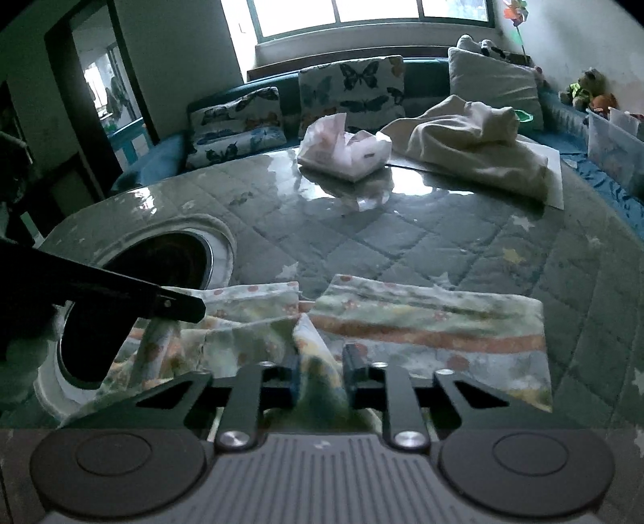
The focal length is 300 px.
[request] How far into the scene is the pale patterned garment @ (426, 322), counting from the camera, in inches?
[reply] Roughly 7.6 in.
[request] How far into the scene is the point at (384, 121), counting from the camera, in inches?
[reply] Roughly 57.9 in.
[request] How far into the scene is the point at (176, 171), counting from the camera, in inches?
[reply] Roughly 60.5 in.
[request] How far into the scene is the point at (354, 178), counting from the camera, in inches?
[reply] Roughly 13.8 in.
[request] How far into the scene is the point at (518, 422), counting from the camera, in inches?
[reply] Roughly 2.1 in.
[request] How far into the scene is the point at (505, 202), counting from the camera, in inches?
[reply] Roughly 10.9 in.
